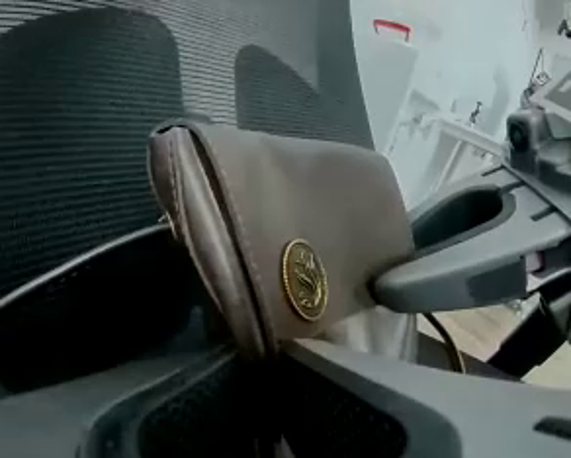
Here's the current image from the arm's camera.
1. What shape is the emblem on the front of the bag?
Round or oval
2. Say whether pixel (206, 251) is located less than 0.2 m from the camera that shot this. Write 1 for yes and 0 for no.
1
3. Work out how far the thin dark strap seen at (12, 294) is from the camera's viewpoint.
0.101 m
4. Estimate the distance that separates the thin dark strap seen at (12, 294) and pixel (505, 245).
0.224 m
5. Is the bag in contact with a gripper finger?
Yes, it is
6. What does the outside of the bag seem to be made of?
Leather or imitation leather
